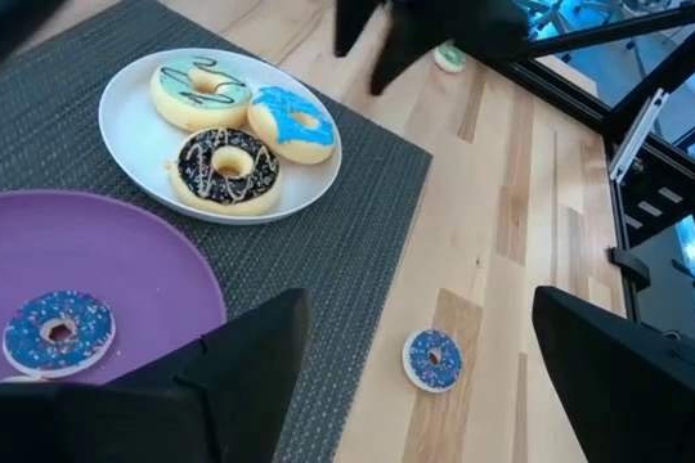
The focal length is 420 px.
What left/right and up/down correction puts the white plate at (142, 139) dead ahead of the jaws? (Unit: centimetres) Lining the jaws up with the white plate requires a translation of 20.6 cm to the left and 1.5 cm up.
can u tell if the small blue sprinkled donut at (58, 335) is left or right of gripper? In the photo, the small blue sprinkled donut at (58, 335) is found to the left of the gripper.
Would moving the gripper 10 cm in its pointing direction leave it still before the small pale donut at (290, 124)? Yes.
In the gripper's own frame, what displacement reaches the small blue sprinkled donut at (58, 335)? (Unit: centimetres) The fingertips will meet the small blue sprinkled donut at (58, 335) after a gripper-frame move of 19.6 cm to the left, 7.7 cm down and 10.3 cm forward.
